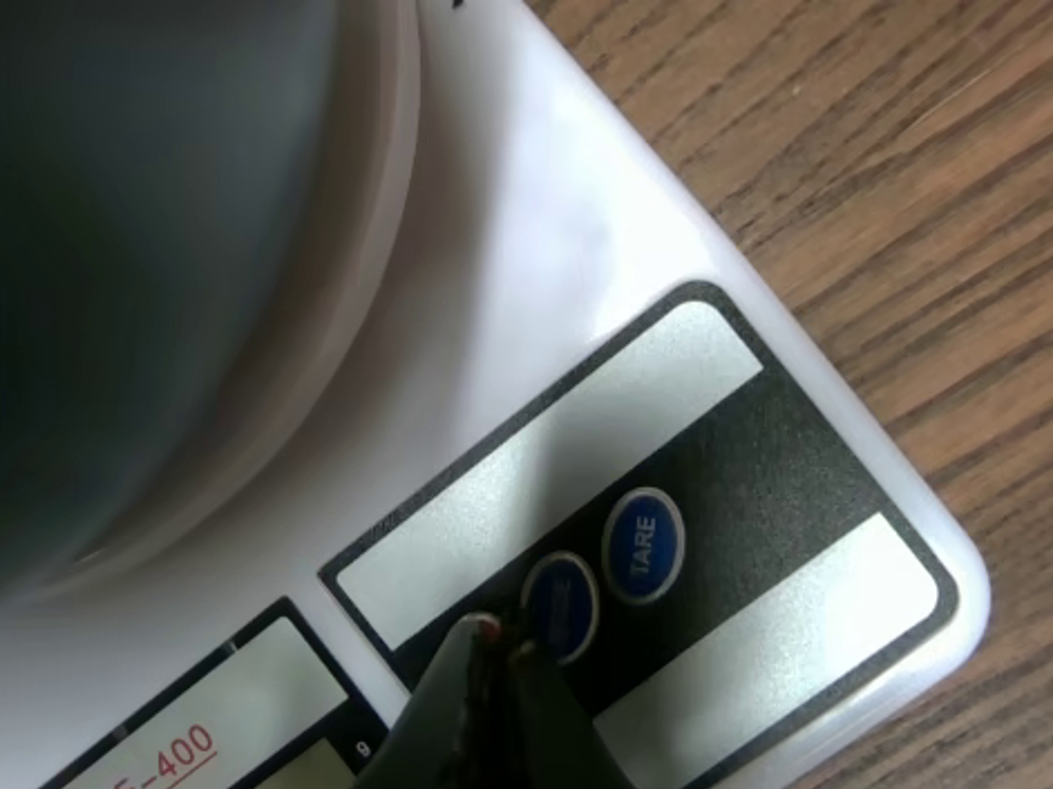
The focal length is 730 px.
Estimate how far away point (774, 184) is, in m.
0.116
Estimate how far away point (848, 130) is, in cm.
11.5
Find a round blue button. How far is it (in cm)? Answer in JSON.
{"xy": [644, 535], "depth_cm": 9.8}
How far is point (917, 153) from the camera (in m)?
0.112
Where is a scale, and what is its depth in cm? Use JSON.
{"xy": [584, 369], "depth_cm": 9.9}
